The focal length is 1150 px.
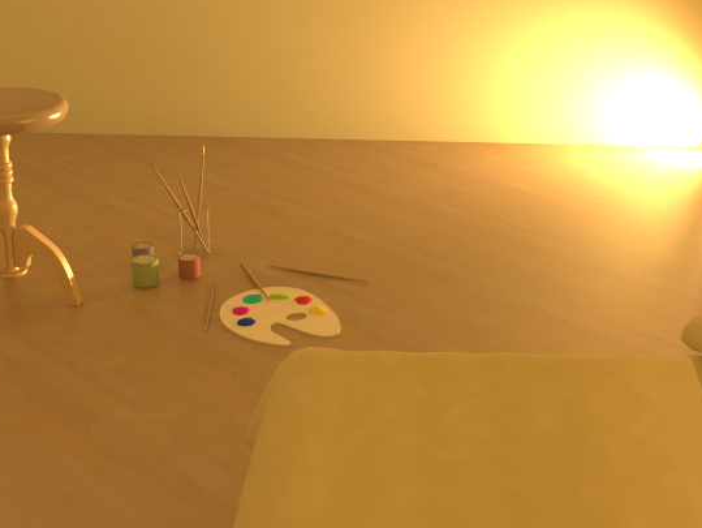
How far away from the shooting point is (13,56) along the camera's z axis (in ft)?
15.4

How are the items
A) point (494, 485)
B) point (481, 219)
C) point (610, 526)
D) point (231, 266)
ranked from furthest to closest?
point (481, 219), point (231, 266), point (494, 485), point (610, 526)

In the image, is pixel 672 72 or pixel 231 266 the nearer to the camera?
pixel 231 266

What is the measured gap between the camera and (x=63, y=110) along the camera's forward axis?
119 inches

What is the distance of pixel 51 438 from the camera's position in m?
2.56

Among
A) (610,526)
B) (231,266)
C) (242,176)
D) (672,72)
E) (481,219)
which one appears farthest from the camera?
(672,72)

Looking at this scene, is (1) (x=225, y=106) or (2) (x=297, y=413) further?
(1) (x=225, y=106)

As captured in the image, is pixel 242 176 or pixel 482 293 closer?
pixel 482 293

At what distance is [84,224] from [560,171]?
1.76m

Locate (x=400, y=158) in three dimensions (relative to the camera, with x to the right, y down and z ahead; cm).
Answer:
(19, -41, 450)

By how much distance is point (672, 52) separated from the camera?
4.54m

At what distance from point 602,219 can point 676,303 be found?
27.5 inches

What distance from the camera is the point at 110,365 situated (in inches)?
113

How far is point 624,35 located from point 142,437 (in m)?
2.81

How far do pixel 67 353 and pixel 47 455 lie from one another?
476 millimetres

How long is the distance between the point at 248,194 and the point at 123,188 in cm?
44

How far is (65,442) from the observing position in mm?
2543

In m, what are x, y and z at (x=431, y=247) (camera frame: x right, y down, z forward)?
(0.25, -0.05, 3.61)

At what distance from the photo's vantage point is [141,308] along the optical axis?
10.5ft

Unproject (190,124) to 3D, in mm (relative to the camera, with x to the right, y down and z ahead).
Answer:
(-650, -570, 4762)

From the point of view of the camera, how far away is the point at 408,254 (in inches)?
140

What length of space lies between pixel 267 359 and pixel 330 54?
2.04m

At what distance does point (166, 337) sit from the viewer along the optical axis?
9.91 feet
